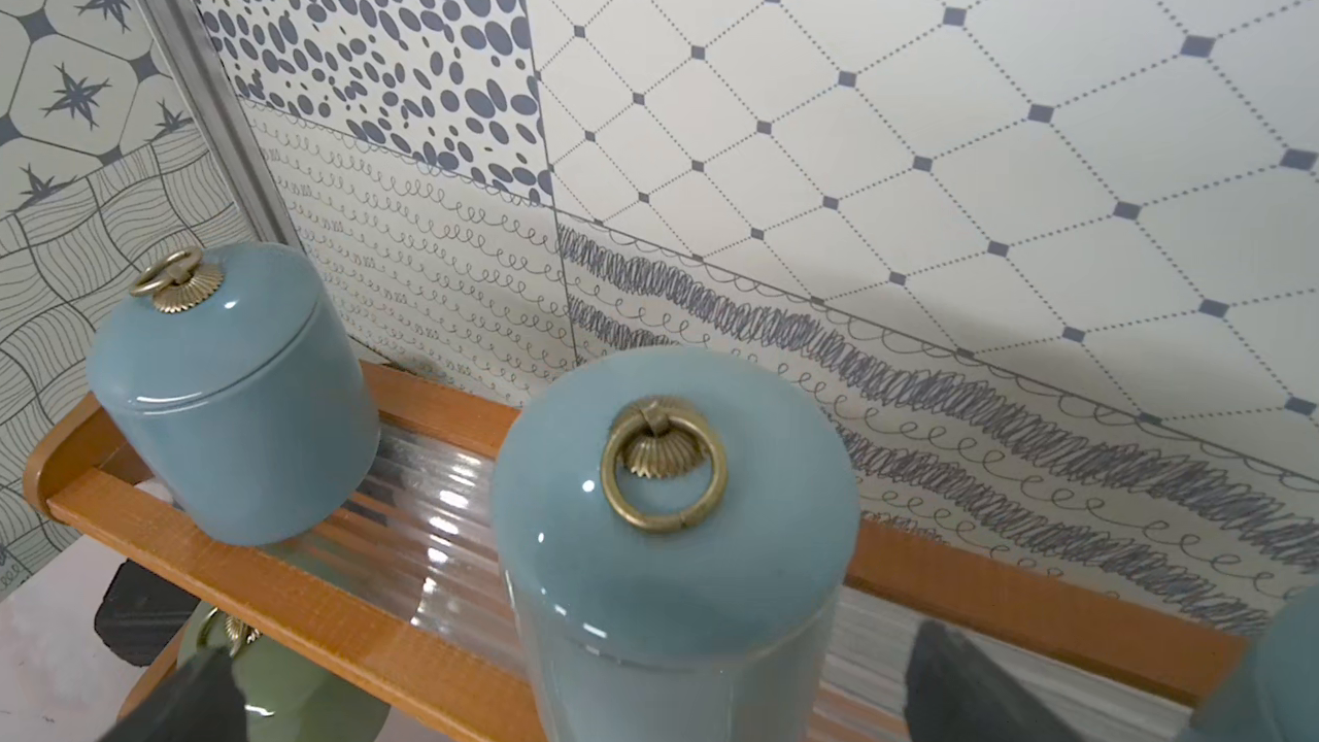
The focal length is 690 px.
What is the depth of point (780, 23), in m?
0.285
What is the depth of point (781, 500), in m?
0.138
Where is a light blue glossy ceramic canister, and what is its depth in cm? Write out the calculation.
Position in the image: (673, 484)
Edge pixels: (497, 544), (829, 631)
Span in pixels = sqrt((829 - 497)^2 + (631 - 544)^2) = 343 px
True span: about 6.6 cm
Depth = focal length * true span / span in pixels = 690 * 6.6 / 343 = 13.3 cm
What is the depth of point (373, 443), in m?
0.267
